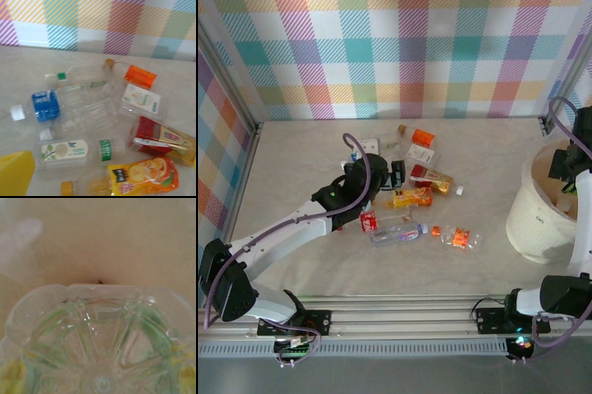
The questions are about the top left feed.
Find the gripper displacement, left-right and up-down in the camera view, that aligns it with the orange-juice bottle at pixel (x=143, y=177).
right 0.052 m, then down 0.167 m

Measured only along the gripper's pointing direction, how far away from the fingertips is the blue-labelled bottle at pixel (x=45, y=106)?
around 0.212 m

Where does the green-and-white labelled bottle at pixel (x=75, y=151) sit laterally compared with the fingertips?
left 0.066 m

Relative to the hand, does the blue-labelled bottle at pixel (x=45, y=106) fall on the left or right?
left

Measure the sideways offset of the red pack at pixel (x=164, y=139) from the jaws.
right 0.101 m

